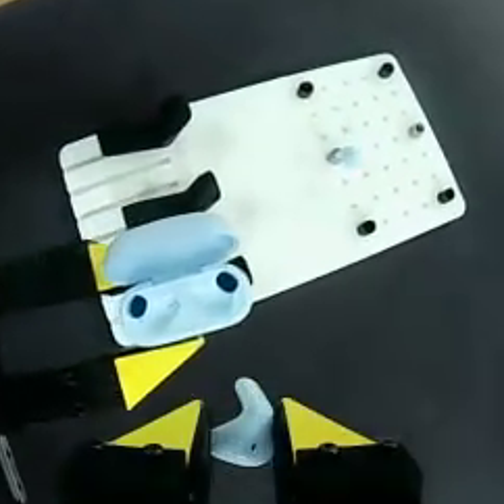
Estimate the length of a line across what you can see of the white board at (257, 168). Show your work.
True span ≈ 15.7 cm
Opposite edges: (232, 92), (295, 284)
Span in the image = √((295 − 232)² + (284 − 92)²) = 202 px
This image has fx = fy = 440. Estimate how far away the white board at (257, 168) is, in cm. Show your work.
Distance = focal length × true span ÷ span in the image = 440 × 15.7 ÷ 202 = 34.2 cm
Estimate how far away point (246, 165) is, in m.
0.325
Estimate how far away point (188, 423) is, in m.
0.093
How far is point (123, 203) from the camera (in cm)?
30.8
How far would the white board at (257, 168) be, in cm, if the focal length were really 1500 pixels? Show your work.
Distance = focal length × true span ÷ span in the image = 1500 × 15.7 ÷ 202 = 116.6 cm
